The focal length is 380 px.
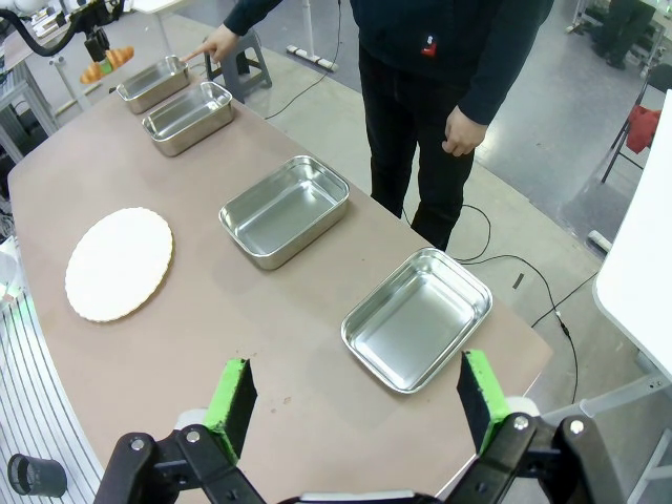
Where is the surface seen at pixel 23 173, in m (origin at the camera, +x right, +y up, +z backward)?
(-0.842, 0.230, -0.752)

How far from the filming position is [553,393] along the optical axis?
122.7cm

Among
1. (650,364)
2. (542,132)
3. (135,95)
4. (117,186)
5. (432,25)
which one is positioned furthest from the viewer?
(542,132)

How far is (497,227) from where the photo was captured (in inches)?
65.20

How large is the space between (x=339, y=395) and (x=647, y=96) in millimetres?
3647

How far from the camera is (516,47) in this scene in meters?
0.544

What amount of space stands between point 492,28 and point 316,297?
0.556 metres

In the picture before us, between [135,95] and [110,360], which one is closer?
[110,360]

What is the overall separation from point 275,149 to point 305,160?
120mm

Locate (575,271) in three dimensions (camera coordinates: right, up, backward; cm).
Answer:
(109.7, -5.5, -150.5)

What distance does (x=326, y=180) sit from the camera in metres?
0.605

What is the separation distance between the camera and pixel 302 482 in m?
0.410

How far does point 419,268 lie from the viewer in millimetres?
527

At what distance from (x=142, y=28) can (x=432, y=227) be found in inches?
147.52

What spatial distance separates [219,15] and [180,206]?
3434 mm

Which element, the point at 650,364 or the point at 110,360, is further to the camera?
the point at 650,364

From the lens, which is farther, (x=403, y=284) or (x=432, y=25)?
(x=432, y=25)

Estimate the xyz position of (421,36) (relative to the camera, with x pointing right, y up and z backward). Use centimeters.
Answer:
(16.6, 43.8, -64.4)

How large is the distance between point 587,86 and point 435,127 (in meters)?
2.439

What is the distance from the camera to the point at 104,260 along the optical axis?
582 mm

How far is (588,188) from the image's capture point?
1.763 m

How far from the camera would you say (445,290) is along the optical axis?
0.527 meters

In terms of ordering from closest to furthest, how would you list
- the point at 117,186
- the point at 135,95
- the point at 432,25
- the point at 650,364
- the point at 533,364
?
the point at 533,364 < the point at 432,25 < the point at 117,186 < the point at 135,95 < the point at 650,364
